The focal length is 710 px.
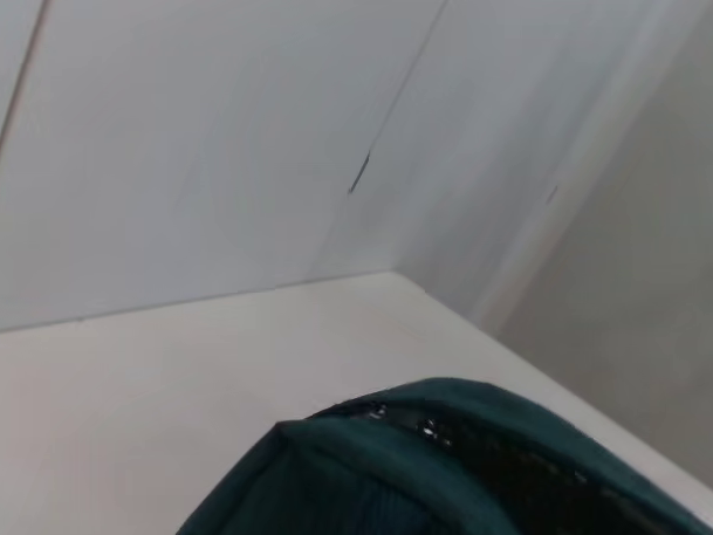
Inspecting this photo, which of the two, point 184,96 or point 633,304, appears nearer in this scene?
point 184,96

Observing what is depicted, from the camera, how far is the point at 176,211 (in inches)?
19.71

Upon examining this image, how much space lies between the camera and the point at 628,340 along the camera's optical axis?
4.866ft

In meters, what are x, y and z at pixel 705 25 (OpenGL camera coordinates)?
(0.671, 0.467, -1.401)

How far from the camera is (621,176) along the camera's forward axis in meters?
1.472

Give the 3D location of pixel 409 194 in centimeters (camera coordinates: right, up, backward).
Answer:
(5.8, 8.0, -78.2)

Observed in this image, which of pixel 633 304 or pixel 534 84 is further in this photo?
pixel 633 304

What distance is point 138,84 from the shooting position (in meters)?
0.405

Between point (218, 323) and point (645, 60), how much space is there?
96.7cm

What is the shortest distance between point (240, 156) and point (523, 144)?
1.828 ft

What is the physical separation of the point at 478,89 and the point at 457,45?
0.328ft

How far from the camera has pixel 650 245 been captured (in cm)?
145.5

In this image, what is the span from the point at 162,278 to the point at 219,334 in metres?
0.074

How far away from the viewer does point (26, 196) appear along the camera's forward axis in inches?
15.51

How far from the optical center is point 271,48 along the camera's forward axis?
0.471 m

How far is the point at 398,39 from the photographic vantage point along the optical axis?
22.88 inches

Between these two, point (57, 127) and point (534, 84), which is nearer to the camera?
point (57, 127)

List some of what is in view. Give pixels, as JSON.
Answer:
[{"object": "bag", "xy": [443, 480]}]
